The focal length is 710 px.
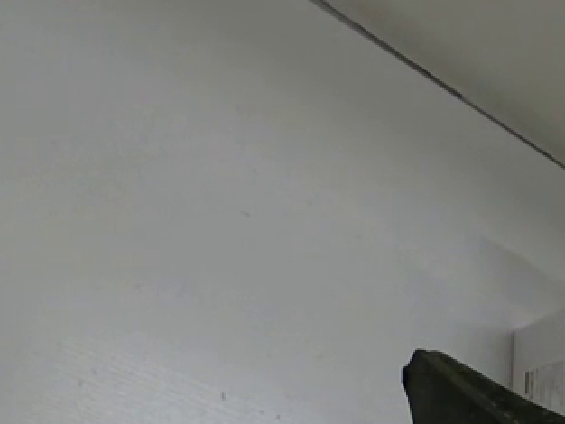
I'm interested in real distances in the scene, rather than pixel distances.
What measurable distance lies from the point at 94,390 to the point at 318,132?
316 mm

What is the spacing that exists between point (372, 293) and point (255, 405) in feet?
0.507

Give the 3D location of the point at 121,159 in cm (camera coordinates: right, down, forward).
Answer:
(-11.5, -3.7, 50.5)

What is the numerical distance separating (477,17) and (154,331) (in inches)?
18.52

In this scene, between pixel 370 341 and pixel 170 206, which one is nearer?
pixel 170 206

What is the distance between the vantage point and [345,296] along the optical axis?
558 mm

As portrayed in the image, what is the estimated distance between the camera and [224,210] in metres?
0.534

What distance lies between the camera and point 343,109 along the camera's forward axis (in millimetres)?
666

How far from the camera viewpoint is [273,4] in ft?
2.239

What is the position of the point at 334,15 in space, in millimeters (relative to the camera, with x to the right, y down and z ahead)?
(51, -196, 739)

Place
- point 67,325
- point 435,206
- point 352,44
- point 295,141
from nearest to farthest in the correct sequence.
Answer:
point 67,325, point 295,141, point 435,206, point 352,44

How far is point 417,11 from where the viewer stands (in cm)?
73.6

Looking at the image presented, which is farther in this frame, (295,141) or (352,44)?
(352,44)

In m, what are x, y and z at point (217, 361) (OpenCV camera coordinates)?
(-0.044, 0.101, 0.468)

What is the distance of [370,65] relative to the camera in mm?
720

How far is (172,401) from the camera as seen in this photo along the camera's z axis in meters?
0.436

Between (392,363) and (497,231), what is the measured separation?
0.217 metres

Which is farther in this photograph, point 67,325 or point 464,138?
point 464,138

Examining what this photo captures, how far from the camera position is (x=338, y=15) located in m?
0.743

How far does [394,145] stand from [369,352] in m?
0.221

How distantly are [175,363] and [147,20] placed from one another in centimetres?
28.9

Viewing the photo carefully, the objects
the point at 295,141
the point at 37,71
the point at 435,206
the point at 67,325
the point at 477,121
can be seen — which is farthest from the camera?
the point at 477,121

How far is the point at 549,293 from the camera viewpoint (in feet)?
2.309
